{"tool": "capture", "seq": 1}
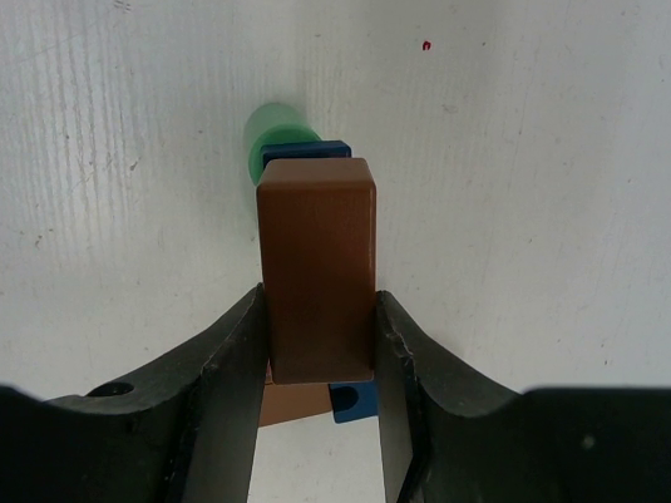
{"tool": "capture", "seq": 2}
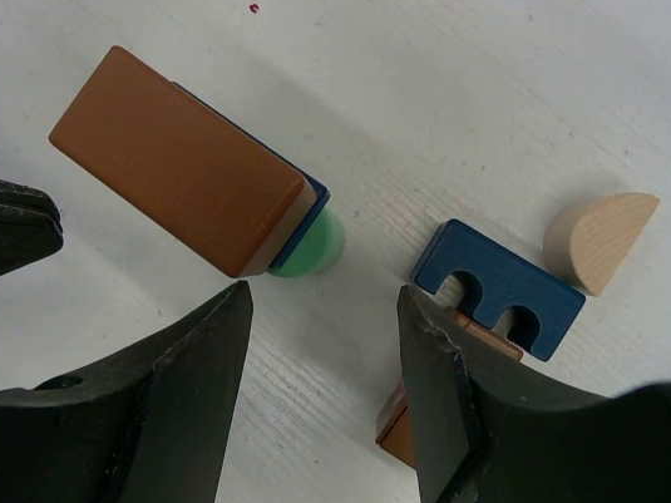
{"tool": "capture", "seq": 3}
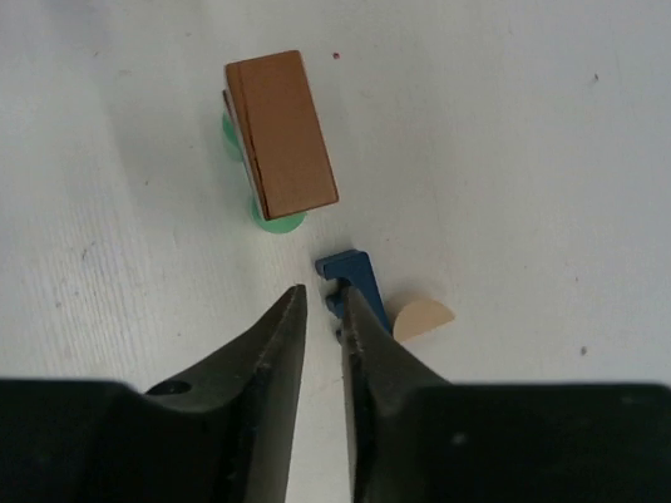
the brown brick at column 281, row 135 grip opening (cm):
3.0
